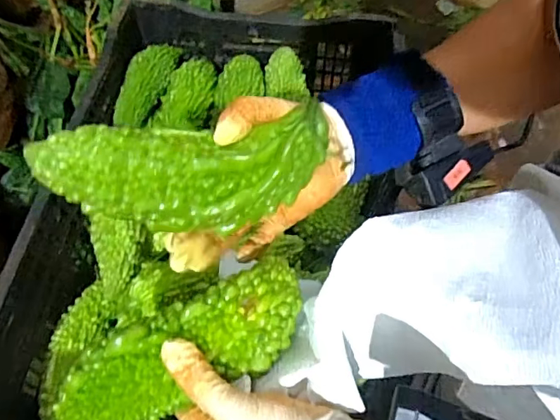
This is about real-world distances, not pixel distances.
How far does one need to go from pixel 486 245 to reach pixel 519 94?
129 millimetres

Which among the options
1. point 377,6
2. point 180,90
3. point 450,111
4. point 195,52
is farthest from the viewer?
point 377,6

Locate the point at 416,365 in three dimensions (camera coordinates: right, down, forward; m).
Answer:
(0.092, 0.105, 0.325)

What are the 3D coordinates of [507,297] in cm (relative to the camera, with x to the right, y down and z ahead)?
(13.8, 5.3, 29.3)

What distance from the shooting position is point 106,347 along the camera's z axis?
292mm

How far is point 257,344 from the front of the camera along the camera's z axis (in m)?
0.299

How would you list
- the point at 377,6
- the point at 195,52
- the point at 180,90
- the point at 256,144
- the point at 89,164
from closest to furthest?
the point at 89,164 → the point at 256,144 → the point at 180,90 → the point at 195,52 → the point at 377,6

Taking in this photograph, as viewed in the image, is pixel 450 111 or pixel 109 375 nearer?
pixel 109 375

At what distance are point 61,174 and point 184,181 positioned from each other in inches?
2.71

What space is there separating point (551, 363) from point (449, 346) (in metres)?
0.056

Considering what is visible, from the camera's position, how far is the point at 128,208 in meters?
0.291

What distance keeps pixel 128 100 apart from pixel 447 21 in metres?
0.683

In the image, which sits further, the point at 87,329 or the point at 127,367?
the point at 87,329

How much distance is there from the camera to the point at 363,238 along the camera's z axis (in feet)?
1.110

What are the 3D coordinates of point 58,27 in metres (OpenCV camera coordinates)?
(-0.341, -0.281, 0.744)

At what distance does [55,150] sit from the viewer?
278 mm

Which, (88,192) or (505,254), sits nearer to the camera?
(88,192)

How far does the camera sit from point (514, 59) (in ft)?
1.209

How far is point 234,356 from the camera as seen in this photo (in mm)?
292

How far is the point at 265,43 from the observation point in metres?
0.718

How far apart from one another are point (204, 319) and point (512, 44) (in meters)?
0.303

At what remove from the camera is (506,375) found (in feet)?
0.868

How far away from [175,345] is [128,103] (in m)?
0.457
